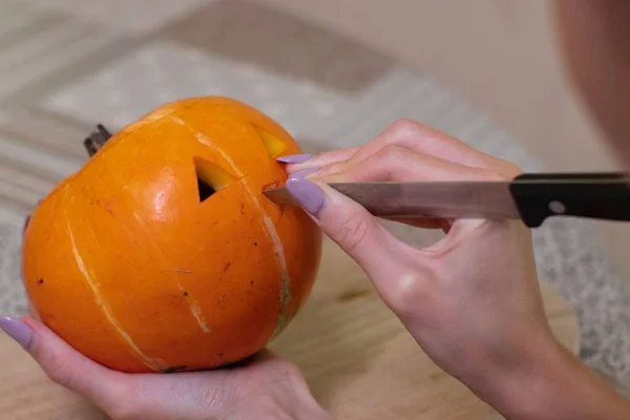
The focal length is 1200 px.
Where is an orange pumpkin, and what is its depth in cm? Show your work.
Position in the image: (172, 242)
Opposite edges: (48, 326), (298, 151)
Size in the image = √((298 − 48)² + (326 − 151)²) = 305 px
Actual size ≈ 15.5 cm
Depth = focal length × actual size / size in the image = 1200 × 15.5 / 305 = 61.0 cm
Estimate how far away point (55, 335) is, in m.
0.64
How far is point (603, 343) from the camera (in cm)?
79.0
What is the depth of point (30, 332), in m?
0.64
